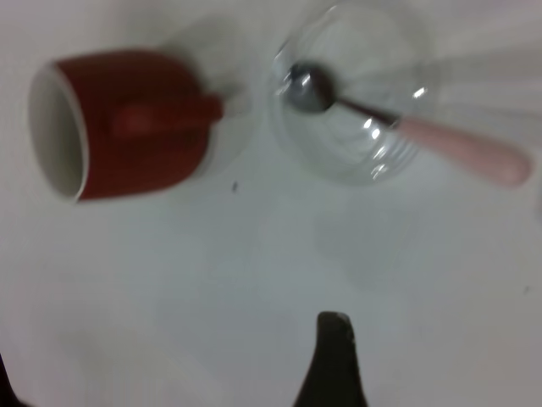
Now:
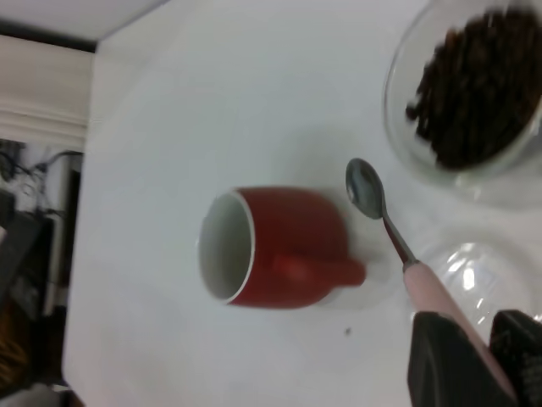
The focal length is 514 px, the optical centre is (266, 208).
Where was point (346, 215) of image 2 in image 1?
[191, 64]
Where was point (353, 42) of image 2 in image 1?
out of view
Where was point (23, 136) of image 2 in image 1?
out of view
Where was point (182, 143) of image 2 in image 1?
[19, 84]
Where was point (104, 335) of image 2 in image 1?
[30, 328]
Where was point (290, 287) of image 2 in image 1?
[146, 152]
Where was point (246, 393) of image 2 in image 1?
[171, 306]
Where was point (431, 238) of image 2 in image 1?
[275, 38]
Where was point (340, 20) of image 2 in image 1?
out of view
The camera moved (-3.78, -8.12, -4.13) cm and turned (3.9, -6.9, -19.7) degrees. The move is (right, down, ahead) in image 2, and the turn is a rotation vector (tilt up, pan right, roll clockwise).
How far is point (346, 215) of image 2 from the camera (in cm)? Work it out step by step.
Match in image 1: (191, 64)
Lens distortion: small
Corrected for the turn = (191, 64) rotated by (-3.9, 6.9, 19.7) degrees = (299, 95)
Parallax in y = 95 − 215 = -120 px
Pixels from centre = 95 − 208 = -113 px
Depth = (focal length × move down − pixels from centre × move ahead) / parallax = (514 × (-8.12) − (-113) × (-4.13)) / (-120) = (-4173.68 − 466.69) / (-120) = -4640.37 / (-120) = 38.7 cm
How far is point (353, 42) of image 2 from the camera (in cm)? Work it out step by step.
Match in image 1: out of view, so can't triangulate
Depth ≈ 39.6 cm
